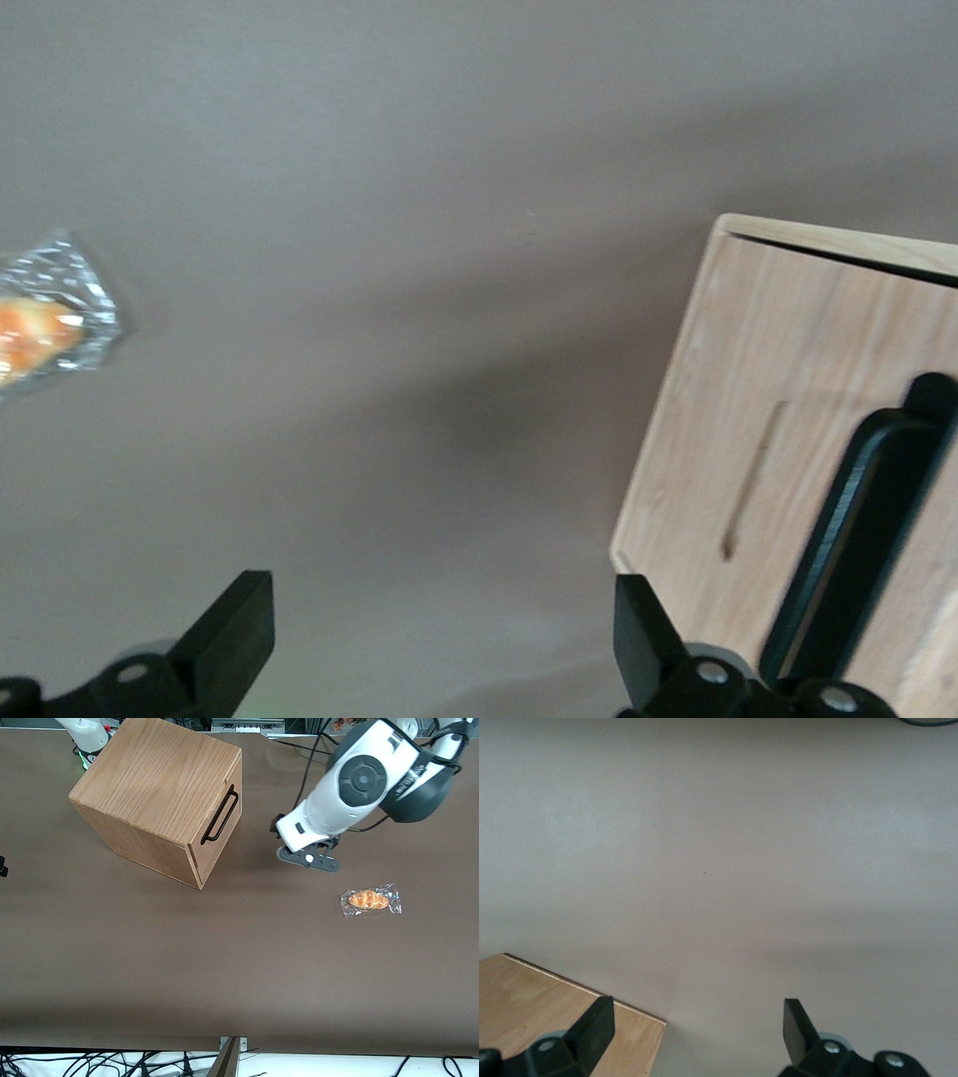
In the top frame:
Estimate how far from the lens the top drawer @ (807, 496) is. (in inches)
Around 13.4 in.
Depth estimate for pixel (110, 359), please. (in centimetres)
Close to 43.6 cm.
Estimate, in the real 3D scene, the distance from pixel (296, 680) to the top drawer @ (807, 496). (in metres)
About 0.501 m, straight-line.
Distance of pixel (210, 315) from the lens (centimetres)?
44.3 cm, roughly.
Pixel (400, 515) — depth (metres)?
Close to 0.528 m.
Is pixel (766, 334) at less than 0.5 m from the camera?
yep
